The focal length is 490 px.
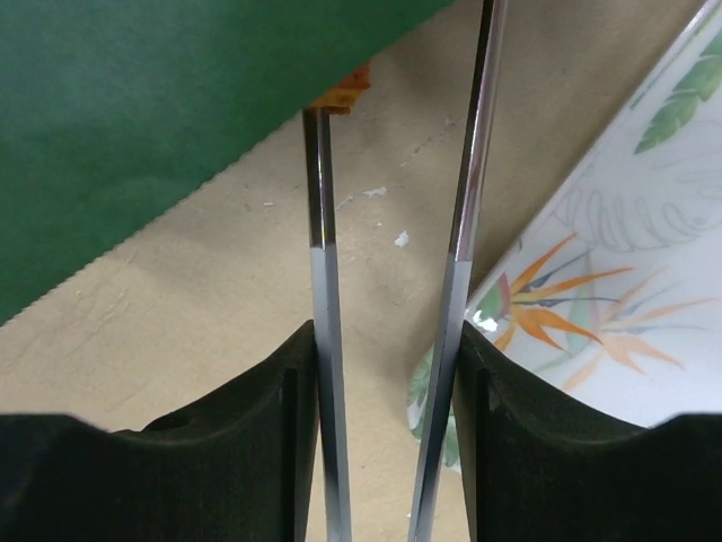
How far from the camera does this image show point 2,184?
9.4 cm

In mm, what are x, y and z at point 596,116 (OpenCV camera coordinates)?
(83, -55, 167)

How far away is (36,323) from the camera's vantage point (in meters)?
0.219

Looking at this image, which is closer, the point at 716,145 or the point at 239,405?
the point at 239,405

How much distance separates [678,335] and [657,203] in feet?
0.209

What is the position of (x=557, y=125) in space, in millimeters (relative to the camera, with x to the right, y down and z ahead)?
(70, -52, 169)

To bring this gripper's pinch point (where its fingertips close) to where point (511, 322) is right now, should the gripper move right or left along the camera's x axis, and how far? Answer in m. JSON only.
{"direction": "right", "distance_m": 0.055}

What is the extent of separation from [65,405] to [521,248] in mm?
221

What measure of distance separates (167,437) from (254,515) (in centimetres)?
1.8

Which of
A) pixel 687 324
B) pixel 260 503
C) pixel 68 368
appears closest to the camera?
pixel 260 503

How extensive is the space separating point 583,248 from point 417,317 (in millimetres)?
73

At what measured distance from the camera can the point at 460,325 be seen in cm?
12.8

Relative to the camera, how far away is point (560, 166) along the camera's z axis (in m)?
0.176

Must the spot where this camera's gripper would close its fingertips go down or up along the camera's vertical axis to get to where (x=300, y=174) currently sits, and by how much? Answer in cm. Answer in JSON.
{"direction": "up", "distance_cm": 5.4}

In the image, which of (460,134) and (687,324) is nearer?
(460,134)

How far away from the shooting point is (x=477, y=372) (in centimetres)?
9.9

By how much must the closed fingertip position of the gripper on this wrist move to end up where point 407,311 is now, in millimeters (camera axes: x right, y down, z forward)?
(12, -1, 58)

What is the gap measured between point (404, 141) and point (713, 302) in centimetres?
14.4

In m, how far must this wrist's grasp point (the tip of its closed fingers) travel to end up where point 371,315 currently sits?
0.060

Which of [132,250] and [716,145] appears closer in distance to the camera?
[716,145]

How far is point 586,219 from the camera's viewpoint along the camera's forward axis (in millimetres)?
180

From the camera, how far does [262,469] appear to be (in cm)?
7.3

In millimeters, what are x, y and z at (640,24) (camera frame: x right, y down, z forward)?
(92, -81, 153)

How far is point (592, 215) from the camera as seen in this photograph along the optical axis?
0.587ft

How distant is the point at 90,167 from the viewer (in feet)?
0.298

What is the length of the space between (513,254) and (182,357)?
0.151 meters

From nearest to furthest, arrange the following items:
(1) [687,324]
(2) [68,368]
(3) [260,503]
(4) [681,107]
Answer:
(3) [260,503], (4) [681,107], (1) [687,324], (2) [68,368]
